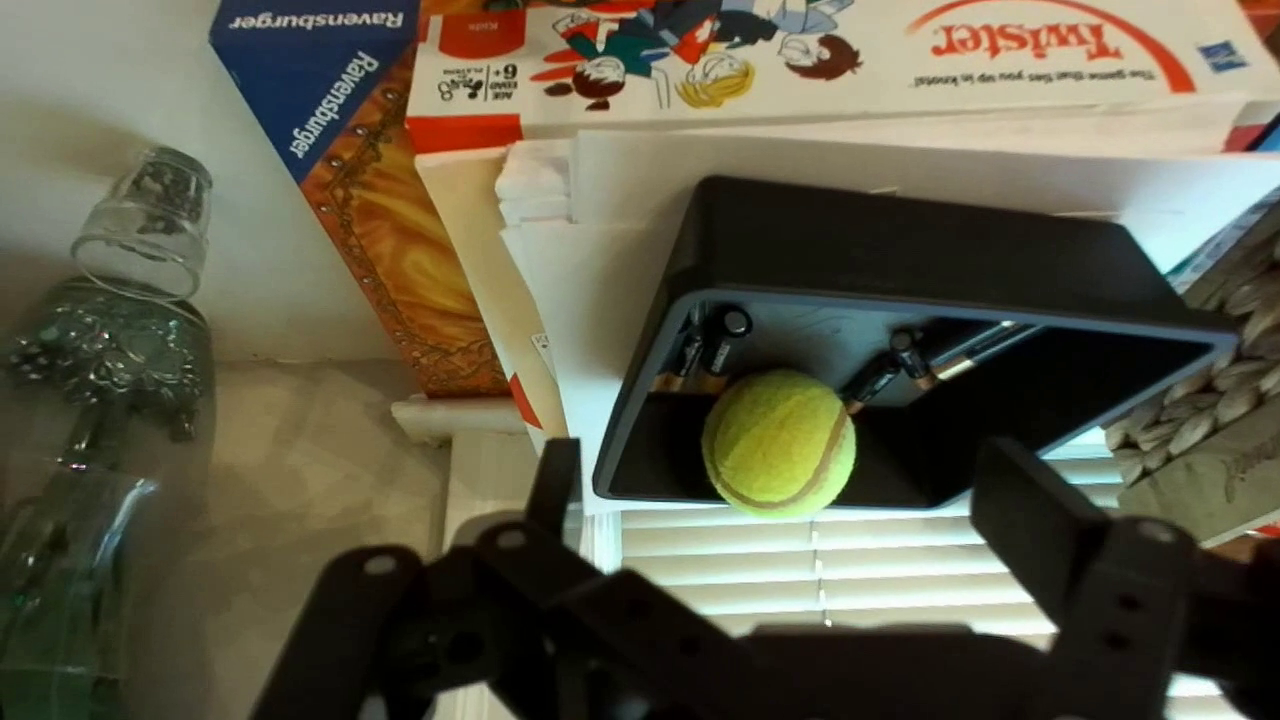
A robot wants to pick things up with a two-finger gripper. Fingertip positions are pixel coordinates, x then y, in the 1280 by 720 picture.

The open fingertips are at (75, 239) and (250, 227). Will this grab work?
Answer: Yes

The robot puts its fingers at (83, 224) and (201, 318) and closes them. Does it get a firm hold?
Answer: No

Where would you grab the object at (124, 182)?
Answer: [[81, 171], [213, 281]]

